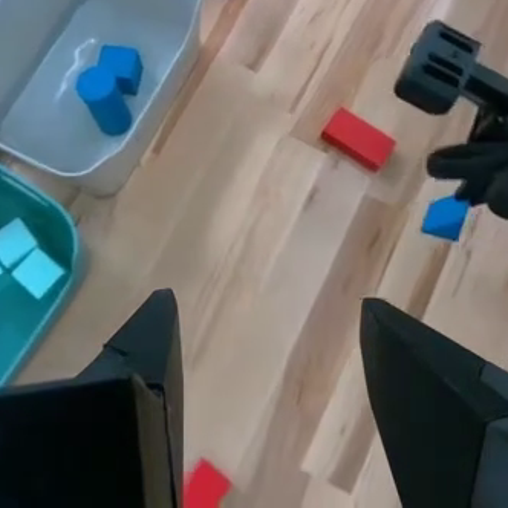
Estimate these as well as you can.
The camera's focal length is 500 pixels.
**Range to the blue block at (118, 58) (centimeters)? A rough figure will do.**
42 cm

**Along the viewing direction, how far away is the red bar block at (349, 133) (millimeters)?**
430 mm

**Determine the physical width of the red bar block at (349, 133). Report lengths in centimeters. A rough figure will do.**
3 cm

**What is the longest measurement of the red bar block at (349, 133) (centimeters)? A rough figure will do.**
6 cm

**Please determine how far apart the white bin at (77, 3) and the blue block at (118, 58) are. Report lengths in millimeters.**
88 mm

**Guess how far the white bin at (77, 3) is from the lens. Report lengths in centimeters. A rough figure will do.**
45 cm

